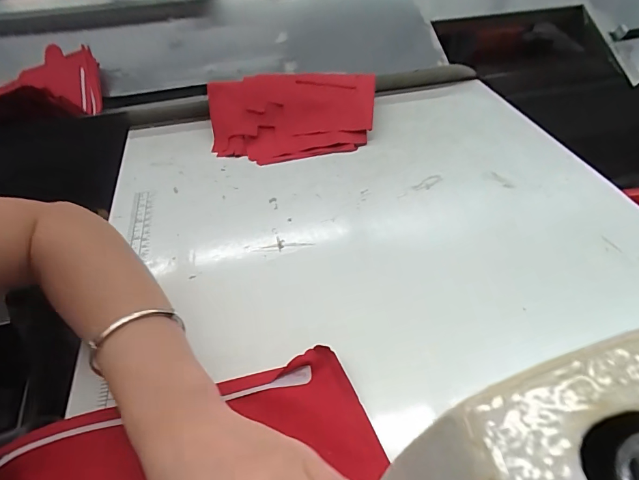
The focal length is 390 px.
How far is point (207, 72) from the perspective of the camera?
72.0 cm

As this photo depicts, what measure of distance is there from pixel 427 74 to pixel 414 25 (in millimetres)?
563

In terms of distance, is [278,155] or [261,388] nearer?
[261,388]

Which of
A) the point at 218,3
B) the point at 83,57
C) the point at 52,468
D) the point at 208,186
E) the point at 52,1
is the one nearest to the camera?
the point at 52,468

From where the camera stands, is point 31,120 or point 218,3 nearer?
point 31,120

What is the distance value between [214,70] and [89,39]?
250 mm

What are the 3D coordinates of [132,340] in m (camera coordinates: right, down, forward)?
(-0.114, 0.062, 0.241)

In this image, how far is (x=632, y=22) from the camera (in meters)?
0.902

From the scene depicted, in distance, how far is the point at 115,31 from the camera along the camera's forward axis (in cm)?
75.7

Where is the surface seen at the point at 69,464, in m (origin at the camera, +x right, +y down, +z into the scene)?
(-0.155, 0.139, 0.244)

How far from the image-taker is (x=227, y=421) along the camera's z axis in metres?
0.213

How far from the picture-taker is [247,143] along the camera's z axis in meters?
0.505

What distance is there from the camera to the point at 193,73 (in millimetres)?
693

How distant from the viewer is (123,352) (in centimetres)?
23.7

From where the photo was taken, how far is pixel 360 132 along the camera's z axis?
0.499 meters

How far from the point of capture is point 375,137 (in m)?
0.501

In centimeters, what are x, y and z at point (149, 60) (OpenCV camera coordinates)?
(-32.4, -34.0, 75.0)

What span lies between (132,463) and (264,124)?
395mm

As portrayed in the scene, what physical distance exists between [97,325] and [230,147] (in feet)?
0.962

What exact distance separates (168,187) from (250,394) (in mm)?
283

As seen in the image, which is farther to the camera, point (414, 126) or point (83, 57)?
point (83, 57)

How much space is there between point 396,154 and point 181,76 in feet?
1.473

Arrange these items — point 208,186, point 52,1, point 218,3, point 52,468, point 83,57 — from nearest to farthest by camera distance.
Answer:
point 52,468
point 208,186
point 83,57
point 218,3
point 52,1
